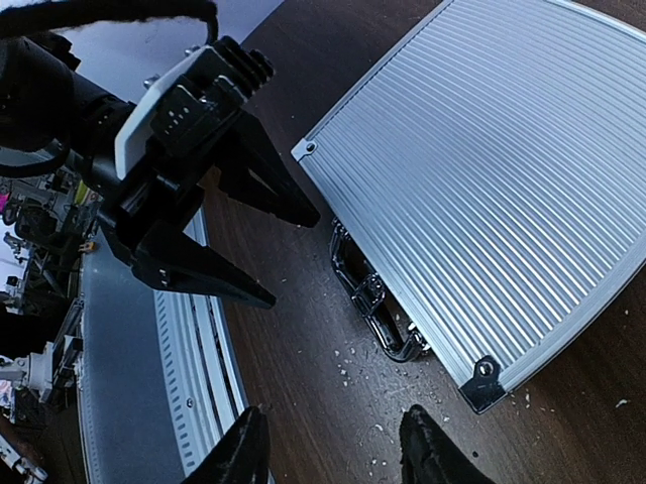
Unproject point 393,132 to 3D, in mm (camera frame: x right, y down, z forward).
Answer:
(38, -62, 189)

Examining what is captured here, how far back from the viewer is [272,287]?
29.9cm

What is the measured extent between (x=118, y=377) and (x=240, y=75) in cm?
53.7

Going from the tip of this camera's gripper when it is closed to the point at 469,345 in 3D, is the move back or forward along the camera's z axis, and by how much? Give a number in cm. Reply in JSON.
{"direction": "forward", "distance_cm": 3.7}

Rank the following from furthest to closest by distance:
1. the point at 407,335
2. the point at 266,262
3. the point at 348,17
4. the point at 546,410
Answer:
the point at 348,17
the point at 266,262
the point at 407,335
the point at 546,410

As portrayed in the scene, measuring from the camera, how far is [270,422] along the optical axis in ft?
0.83

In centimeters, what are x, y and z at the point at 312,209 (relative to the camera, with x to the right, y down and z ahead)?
(-1.0, -1.9, 21.4)

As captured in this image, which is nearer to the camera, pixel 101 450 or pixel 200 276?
pixel 200 276

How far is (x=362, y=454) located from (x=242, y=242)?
0.23 m

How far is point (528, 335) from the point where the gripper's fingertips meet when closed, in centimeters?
8.2

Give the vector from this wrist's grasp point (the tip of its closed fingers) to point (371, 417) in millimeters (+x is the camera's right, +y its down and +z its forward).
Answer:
(27, 64, 113)

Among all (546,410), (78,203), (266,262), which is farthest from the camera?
(78,203)

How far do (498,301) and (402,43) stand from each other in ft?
0.60

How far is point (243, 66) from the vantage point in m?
0.11

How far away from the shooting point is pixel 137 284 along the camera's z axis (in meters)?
0.48

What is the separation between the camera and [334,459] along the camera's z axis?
209 millimetres

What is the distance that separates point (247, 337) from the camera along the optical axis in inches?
11.74

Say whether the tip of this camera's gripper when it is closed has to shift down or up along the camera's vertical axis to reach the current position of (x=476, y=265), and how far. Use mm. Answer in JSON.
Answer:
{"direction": "up", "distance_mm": 43}

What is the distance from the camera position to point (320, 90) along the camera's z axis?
352 millimetres

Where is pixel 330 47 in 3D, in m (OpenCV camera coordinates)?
(0.003, -0.234, 0.373)

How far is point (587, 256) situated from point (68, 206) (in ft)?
5.05

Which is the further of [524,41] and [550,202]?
[524,41]

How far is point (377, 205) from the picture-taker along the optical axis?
180 mm

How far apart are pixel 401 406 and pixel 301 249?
6.04 inches

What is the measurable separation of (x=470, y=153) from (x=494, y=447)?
16.2 cm

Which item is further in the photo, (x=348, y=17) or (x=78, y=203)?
(x=78, y=203)

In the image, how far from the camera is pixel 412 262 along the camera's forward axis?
157 millimetres
